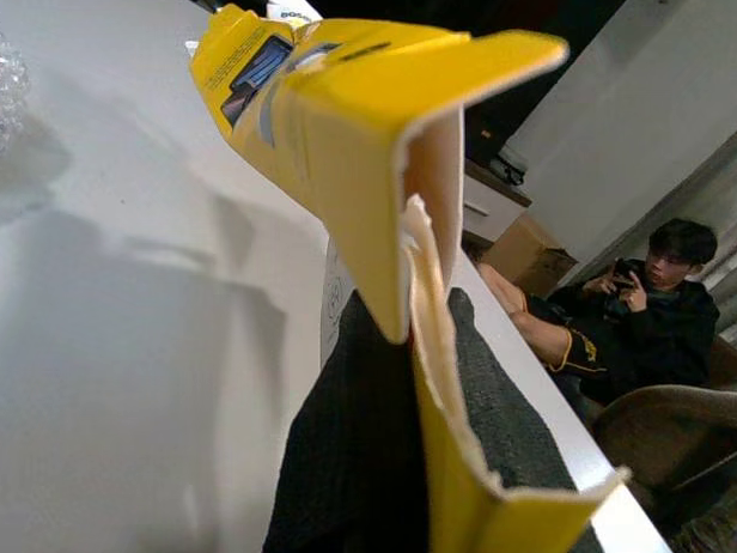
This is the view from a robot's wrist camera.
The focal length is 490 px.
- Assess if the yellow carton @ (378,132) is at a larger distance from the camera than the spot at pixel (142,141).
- Nope
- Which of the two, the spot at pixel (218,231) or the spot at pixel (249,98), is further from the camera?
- The spot at pixel (218,231)
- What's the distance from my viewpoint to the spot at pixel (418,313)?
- 0.070 m
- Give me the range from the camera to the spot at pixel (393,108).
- 0.068 m
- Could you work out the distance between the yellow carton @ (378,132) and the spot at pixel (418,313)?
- 0.026 m
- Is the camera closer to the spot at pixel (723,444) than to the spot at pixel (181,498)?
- Nope
